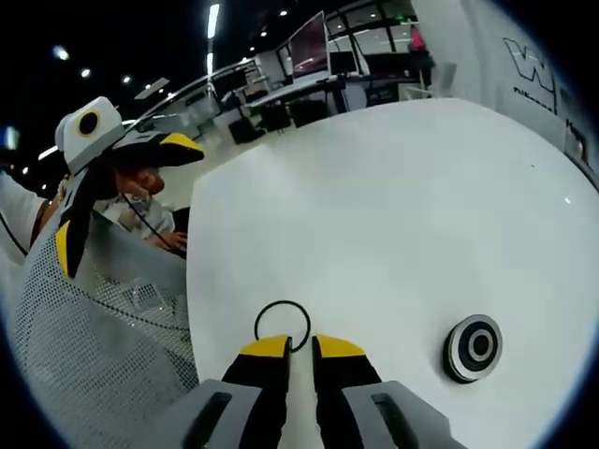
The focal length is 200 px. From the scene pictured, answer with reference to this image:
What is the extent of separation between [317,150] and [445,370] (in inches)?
13.62

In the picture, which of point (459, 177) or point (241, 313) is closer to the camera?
point (241, 313)

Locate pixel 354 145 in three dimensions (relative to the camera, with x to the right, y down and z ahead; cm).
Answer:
(8.8, -15.6, 30.3)

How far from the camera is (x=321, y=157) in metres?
0.298

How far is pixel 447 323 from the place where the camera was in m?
0.098

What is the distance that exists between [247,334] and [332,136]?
368 millimetres

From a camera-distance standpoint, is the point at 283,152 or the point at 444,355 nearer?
the point at 444,355

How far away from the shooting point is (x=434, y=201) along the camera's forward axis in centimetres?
17.3

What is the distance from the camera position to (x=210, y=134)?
14.248 feet

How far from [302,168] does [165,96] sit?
18.791ft

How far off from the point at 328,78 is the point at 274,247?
0.517 meters

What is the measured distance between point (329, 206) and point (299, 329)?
0.430 ft

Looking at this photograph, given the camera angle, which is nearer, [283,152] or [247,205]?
[247,205]

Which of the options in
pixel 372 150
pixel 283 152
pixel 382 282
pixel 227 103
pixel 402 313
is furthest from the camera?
pixel 227 103

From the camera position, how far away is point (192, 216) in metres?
0.294

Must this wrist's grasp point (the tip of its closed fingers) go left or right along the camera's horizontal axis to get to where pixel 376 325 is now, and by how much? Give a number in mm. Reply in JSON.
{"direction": "right", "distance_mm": 45}

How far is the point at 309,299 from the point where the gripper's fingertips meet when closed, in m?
0.023

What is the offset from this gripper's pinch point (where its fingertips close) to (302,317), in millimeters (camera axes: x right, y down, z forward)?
(-4, -3, 10)

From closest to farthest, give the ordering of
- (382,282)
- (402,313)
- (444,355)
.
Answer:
1. (444,355)
2. (402,313)
3. (382,282)

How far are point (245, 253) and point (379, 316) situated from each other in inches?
5.51

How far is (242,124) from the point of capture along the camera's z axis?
10.057ft

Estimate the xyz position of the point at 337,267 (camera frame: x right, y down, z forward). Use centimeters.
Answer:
(2.8, 2.4, 15.7)

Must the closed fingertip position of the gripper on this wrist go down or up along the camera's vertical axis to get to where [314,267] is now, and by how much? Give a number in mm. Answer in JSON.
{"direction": "up", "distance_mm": 37}

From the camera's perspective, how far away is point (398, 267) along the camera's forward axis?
140 mm

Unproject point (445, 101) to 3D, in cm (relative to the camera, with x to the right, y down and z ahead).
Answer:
(56.6, -53.5, 48.3)

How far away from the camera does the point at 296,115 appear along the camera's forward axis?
89.88 inches

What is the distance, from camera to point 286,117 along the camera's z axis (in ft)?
9.262
